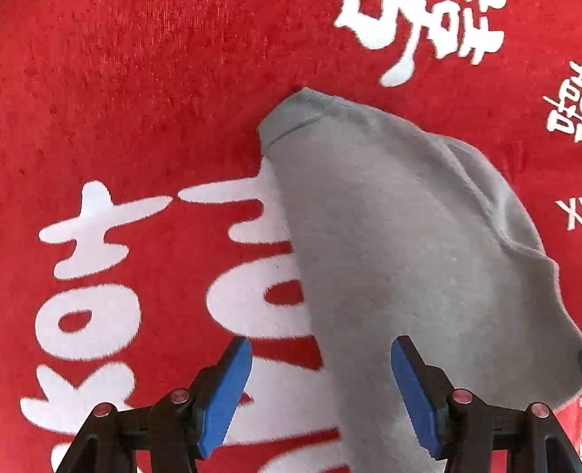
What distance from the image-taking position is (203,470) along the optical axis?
0.135 metres

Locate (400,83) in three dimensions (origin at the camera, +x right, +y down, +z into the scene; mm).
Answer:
(98, -149, 224)

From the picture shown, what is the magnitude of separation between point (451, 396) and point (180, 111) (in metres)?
0.261

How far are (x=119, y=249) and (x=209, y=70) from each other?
171 mm

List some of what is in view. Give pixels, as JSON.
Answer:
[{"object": "small grey garment", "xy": [401, 249]}]

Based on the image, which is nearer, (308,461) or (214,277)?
(308,461)

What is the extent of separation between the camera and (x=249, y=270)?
21.1 centimetres

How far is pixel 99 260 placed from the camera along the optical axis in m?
0.220

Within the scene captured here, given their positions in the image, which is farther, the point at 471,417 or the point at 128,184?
the point at 128,184

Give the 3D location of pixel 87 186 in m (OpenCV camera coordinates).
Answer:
(-0.215, -0.059, 0.236)

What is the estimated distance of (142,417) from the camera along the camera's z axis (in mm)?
66

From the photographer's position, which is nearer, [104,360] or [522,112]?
[104,360]

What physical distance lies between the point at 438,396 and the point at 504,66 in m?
0.334

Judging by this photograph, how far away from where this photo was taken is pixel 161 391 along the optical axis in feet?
0.534

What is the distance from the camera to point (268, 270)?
211 millimetres

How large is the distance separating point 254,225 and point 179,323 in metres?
0.099

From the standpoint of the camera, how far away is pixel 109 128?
20.2cm

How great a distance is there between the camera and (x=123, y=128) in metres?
0.208
